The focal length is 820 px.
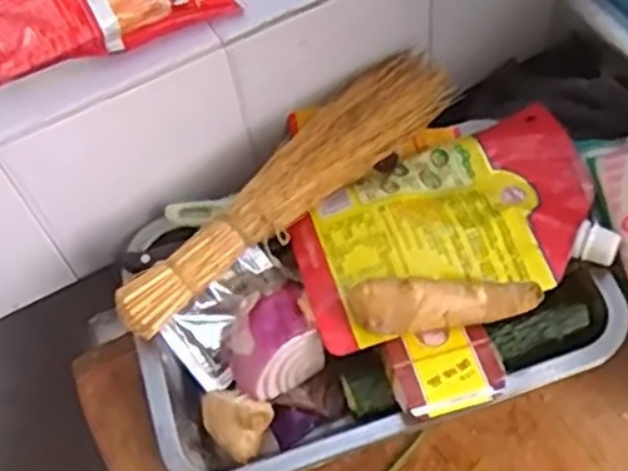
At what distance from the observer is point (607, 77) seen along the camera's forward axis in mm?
609

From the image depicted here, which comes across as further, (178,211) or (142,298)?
(178,211)

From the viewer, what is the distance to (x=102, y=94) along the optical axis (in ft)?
1.599

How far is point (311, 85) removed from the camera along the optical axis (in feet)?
1.871

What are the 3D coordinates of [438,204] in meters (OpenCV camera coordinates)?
(0.081, -0.020, 0.533)

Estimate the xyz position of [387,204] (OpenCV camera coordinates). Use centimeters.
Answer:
(4.8, -2.0, 53.5)

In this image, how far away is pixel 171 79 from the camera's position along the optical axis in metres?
0.502

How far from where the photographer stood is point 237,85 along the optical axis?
21.01 inches

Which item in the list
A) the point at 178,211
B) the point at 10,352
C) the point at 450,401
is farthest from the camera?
the point at 10,352

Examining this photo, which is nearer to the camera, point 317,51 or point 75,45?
point 75,45

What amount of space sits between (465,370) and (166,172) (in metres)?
0.243

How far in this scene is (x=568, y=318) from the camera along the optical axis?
0.511 meters

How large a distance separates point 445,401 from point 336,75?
24.4 cm

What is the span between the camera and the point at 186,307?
54.2 cm

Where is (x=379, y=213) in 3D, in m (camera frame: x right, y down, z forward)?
(0.043, -0.014, 0.532)

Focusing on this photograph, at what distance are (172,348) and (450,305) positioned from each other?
189 millimetres

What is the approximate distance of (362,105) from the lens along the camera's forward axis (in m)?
0.546

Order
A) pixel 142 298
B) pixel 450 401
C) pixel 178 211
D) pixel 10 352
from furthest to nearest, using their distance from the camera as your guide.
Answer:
pixel 10 352 → pixel 178 211 → pixel 142 298 → pixel 450 401

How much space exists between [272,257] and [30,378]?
1.161ft

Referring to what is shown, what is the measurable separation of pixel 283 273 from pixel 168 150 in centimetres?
11.2

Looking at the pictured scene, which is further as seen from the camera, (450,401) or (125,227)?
(125,227)

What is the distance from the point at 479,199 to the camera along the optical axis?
21.22 inches

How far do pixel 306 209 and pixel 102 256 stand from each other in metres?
0.157
